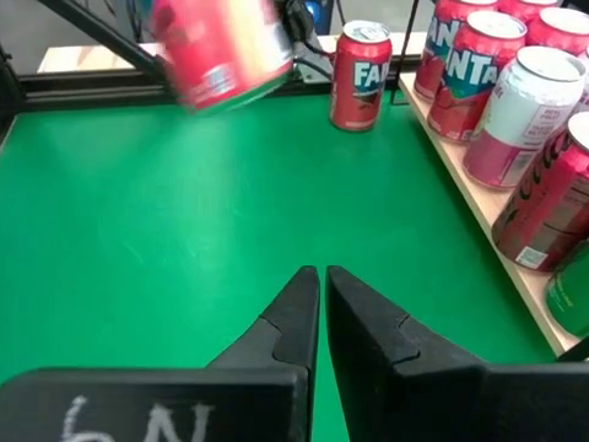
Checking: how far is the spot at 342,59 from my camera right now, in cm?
45.9cm
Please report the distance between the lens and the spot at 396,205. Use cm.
44.2cm
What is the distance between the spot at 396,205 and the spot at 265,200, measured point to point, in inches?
5.7in
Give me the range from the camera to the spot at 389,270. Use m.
0.387m
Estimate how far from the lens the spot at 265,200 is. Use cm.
44.0cm
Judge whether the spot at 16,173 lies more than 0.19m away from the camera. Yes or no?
Yes
